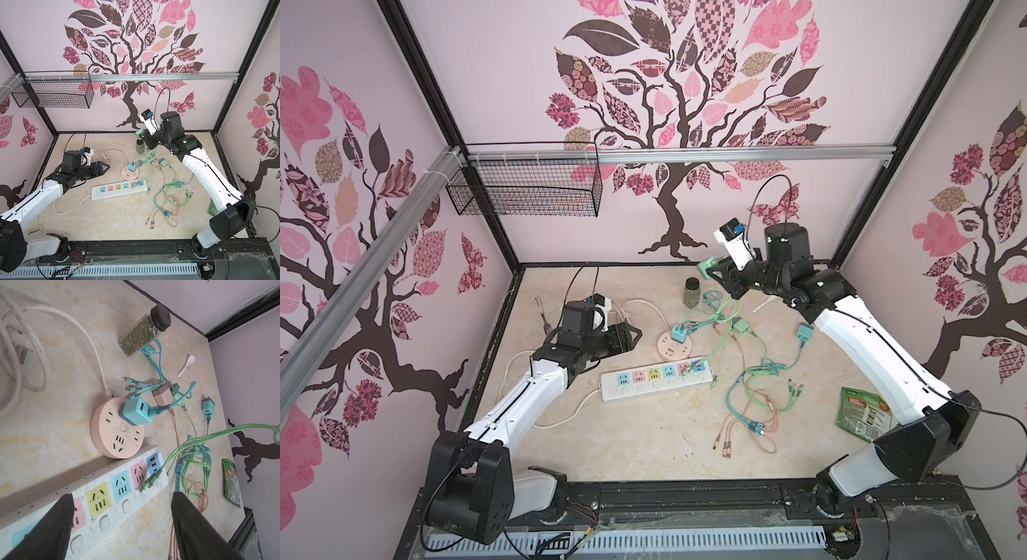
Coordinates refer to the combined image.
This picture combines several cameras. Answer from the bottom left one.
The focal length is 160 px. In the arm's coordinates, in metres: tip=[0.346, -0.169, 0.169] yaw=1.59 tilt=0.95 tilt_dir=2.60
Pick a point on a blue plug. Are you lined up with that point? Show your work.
Blue plug: at (135, 411)
Where the gripper would land, going straight down: (51, 482)
Error right in the image: about 0.094 m
Error up in the image: about 0.094 m
Image right, in the arm's axes = (cos(yaw), sin(yaw)) = (cos(1.59), sin(1.59)) = (-0.019, 1.000)
Image up, in the arm's axes = (-sin(yaw), cos(yaw)) = (-1.000, -0.019)
Move = error right * image right + error up * image up = 0.094 * (-0.019, 1.000) + 0.094 * (-1.000, -0.019) = (-0.096, 0.092) m
Goal = tip + move = (0.346, -0.169) + (-0.096, 0.092) = (0.250, -0.077) m
Length of the move = sqrt((-0.096)^2 + 0.092^2) = 0.133 m
Lined up (within 0.02 m)? 0.133 >= 0.02, so no
